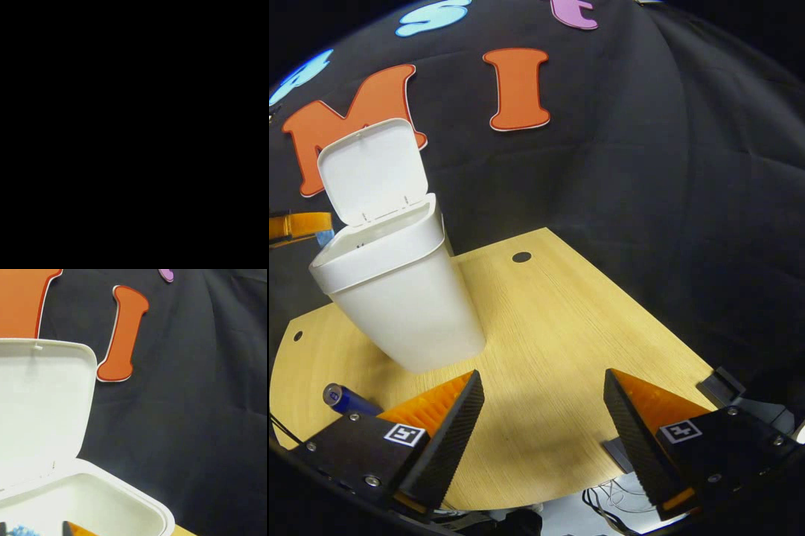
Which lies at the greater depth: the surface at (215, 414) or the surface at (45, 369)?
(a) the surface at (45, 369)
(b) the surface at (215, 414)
(b)
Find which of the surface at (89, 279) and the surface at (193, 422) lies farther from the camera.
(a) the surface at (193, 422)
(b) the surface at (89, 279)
(a)
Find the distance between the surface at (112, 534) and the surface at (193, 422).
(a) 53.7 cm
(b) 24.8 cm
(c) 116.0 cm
(a)
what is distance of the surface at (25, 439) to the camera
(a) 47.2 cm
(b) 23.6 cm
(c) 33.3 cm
(b)
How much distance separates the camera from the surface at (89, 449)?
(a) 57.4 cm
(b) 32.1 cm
(a)
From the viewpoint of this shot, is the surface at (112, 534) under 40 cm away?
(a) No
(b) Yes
(b)
